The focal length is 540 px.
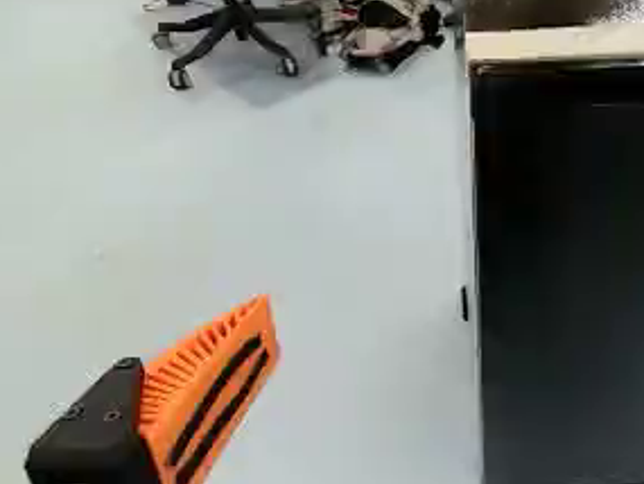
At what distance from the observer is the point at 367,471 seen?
3.266 ft

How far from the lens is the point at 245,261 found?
4.738 feet

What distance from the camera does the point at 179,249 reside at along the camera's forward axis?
60.15 inches

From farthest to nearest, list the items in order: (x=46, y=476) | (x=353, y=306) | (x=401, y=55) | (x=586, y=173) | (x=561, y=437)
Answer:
(x=401, y=55)
(x=353, y=306)
(x=561, y=437)
(x=586, y=173)
(x=46, y=476)

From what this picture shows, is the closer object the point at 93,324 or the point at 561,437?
the point at 561,437

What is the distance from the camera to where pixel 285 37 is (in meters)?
2.357

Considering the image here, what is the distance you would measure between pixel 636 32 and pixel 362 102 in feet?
5.063

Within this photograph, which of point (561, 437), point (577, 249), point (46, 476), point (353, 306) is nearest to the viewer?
point (46, 476)

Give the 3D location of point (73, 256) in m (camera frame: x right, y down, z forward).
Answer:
(-0.591, 0.027, 1.599)

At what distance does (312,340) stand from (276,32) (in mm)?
1626

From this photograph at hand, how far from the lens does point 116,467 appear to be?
0.425 feet

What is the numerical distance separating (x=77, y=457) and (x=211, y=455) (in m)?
0.042

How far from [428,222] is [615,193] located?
980 millimetres

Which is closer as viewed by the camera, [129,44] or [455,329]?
[455,329]

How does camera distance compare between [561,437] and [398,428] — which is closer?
[561,437]

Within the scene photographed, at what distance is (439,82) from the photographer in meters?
1.902

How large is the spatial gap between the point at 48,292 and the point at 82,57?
1.387 meters

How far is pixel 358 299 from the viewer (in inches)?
49.98

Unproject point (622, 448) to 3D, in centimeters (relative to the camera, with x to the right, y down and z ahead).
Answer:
(44.3, 31.8, 75.3)

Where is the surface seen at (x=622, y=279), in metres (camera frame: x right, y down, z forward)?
(0.295, 0.042, 0.491)

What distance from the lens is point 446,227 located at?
1371mm

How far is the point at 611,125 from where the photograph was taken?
372 mm

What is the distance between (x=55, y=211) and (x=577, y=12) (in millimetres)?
1630
